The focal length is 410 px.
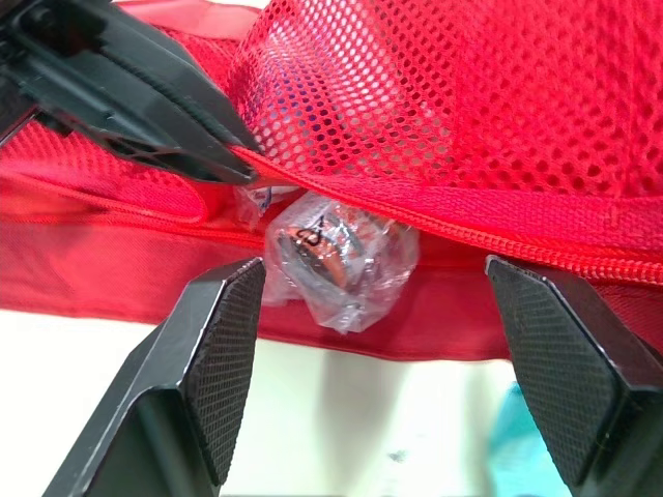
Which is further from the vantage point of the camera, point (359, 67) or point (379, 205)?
point (359, 67)

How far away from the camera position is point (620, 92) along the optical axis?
92 mm

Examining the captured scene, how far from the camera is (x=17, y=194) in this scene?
15.8 centimetres

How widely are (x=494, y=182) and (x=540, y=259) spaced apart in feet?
0.109

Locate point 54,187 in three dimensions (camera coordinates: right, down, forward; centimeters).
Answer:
(-10.8, -2.4, 15.5)

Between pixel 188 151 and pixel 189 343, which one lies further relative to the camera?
pixel 188 151

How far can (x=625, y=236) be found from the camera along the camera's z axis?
0.085 meters

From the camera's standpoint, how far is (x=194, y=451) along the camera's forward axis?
0.209 feet

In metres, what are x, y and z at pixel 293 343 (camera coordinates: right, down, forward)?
(-0.014, 0.032, 0.138)

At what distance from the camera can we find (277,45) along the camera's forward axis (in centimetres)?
17.1

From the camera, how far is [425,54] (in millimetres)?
135

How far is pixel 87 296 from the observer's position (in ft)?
0.479

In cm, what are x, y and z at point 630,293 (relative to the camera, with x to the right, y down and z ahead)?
(7.2, 1.1, 9.8)

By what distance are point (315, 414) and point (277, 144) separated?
0.298 ft

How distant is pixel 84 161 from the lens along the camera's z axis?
16.1 centimetres

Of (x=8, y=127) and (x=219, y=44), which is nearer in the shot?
(x=8, y=127)

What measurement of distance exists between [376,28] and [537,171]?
0.292ft

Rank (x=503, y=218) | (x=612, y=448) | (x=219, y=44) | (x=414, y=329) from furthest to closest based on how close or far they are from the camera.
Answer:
1. (x=219, y=44)
2. (x=414, y=329)
3. (x=503, y=218)
4. (x=612, y=448)

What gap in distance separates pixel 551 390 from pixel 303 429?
7.8cm

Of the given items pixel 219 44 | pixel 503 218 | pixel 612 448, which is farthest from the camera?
pixel 219 44

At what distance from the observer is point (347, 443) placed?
0.408 feet

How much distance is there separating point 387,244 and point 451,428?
0.198ft
